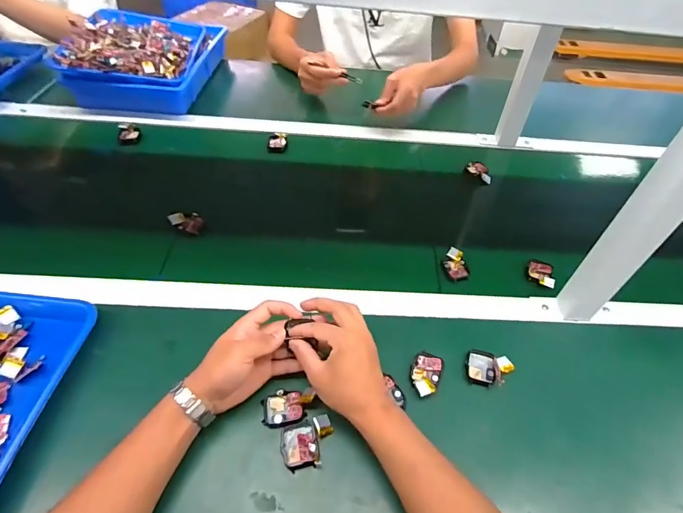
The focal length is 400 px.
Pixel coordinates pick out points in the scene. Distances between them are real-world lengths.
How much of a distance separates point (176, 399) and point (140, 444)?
47 millimetres

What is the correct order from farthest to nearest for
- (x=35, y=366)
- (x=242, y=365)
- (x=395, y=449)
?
(x=35, y=366) → (x=242, y=365) → (x=395, y=449)

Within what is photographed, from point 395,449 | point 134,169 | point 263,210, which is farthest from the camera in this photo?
point 263,210

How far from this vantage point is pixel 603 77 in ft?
7.009

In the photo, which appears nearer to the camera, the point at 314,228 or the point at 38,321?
the point at 38,321

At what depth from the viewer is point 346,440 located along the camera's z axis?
0.436 meters

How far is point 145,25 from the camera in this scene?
956mm

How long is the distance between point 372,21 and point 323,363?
0.895 metres

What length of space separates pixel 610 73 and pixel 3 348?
2.727 m

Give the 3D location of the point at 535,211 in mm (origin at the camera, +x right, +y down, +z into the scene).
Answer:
(454, -103, 889)

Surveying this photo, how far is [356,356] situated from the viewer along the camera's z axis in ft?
1.316

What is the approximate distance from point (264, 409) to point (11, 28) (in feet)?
3.925

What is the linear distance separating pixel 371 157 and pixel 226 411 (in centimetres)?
68.2

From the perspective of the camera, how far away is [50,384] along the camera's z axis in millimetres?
450

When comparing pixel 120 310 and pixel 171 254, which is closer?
pixel 120 310

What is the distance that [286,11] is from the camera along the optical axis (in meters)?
1.002

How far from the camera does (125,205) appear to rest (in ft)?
3.611

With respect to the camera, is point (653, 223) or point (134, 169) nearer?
point (653, 223)

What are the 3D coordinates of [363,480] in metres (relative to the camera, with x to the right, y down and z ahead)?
(0.025, 0.235, 0.411)

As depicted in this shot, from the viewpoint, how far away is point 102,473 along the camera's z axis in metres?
0.369

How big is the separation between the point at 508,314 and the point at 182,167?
0.977 metres

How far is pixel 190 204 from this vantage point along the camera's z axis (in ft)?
3.979

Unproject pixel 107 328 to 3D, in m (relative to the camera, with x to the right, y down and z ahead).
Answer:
(-0.287, 0.090, 0.515)
